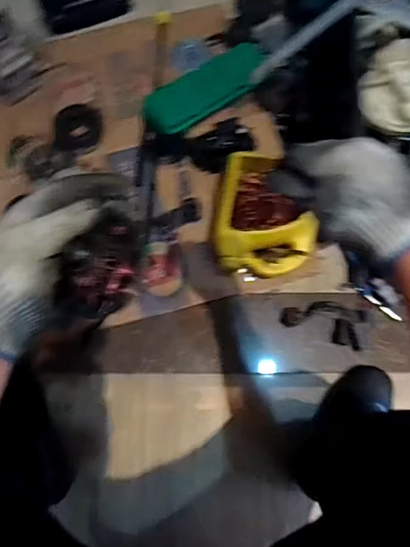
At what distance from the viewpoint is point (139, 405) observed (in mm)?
803

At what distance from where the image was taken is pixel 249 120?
89.0 cm

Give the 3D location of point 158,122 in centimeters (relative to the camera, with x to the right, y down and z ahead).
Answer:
(-9.5, -31.0, 89.9)

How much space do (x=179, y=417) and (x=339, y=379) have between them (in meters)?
0.298

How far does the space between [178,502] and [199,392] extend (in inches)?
7.15

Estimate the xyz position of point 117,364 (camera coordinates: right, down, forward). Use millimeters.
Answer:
(-158, 164, 805)

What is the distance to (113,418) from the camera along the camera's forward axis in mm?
789

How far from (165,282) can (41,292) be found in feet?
1.787

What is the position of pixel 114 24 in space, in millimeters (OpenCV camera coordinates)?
(-219, -607, 1048)

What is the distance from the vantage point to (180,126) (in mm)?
889

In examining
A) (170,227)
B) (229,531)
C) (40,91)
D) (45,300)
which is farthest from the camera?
(40,91)

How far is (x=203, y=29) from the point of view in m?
1.022

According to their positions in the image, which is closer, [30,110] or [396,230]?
[396,230]

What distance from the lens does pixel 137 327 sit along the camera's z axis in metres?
0.826

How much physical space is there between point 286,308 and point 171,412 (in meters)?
0.290

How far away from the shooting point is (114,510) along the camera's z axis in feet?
2.453

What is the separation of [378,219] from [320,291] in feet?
1.805

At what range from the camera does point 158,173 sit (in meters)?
0.924

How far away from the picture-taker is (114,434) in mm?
785

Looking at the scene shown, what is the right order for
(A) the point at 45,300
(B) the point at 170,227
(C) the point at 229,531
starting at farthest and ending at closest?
(B) the point at 170,227, (C) the point at 229,531, (A) the point at 45,300

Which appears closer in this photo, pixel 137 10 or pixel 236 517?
pixel 236 517

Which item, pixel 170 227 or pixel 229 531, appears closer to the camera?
pixel 229 531

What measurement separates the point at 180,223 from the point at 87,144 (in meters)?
0.278
